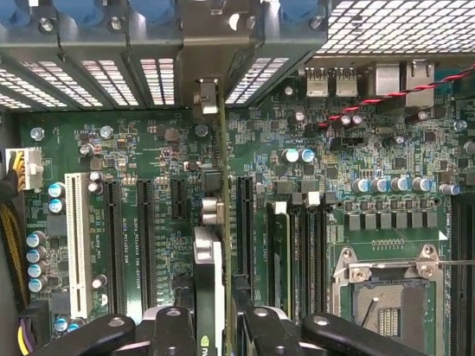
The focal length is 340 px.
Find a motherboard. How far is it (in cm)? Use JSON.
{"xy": [339, 226], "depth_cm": 21.8}
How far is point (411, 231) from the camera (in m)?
0.221
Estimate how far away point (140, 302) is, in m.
0.213
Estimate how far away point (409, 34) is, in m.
0.155
